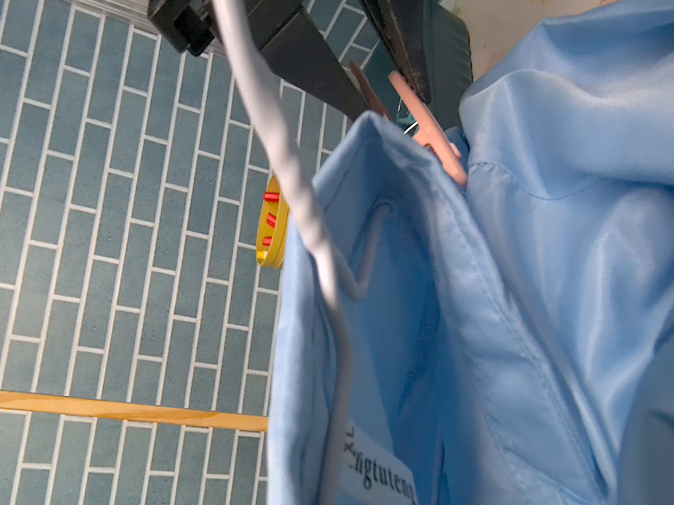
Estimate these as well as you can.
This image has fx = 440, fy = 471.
**Please verify whether the lens is less than 1.2 metres from pixel (117, 201).**
yes

**Let me know the depth of pixel (43, 89). Give it in m.**
0.638

**What's the camera depth reading for pixel (91, 21)? Give it in m.**
0.689

